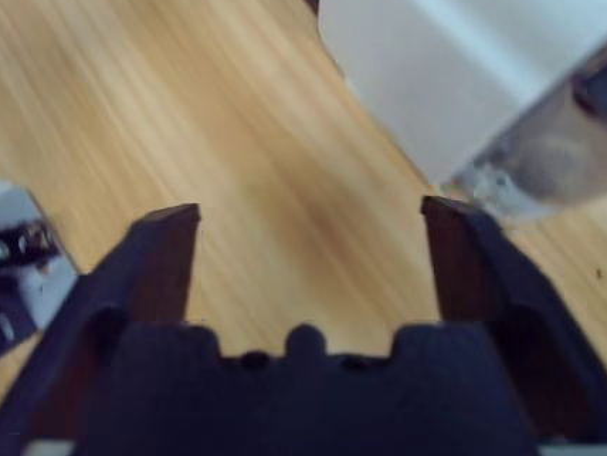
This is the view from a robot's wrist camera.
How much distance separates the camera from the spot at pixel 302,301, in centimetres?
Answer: ~32.4 centimetres
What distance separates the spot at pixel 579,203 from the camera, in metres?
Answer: ~0.263 metres
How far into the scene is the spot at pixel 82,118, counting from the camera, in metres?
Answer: ~0.349 metres
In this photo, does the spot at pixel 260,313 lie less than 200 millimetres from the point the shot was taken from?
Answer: No
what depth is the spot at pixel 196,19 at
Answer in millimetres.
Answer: ~371 millimetres
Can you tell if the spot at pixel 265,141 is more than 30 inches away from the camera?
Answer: No
